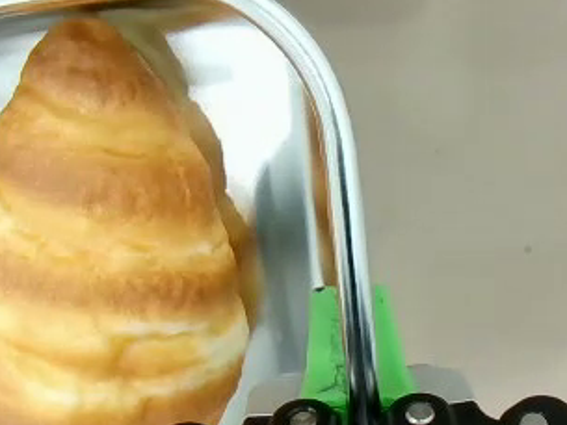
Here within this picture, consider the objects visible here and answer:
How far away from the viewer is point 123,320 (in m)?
0.164

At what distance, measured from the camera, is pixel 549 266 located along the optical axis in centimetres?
29.3

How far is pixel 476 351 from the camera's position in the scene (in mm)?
321

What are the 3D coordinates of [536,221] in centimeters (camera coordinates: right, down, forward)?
(11.1, 0.5, 28.5)

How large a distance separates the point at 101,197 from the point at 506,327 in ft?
0.724

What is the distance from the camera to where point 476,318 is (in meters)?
0.312

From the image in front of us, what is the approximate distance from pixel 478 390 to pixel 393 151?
139mm

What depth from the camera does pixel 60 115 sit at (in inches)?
6.33

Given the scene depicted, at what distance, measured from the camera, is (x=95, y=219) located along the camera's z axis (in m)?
0.162

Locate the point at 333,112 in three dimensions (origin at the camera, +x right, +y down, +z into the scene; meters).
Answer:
(0.009, -0.019, 0.125)

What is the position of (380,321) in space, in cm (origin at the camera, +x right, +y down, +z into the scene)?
(1.9, 2.2, 13.2)

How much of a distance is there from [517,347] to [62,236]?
0.775ft

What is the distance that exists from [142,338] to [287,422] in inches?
2.72

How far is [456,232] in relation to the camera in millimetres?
294

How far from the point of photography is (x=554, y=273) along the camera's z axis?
29.4 cm

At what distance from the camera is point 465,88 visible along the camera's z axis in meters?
0.264

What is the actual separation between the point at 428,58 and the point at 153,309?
0.156 meters
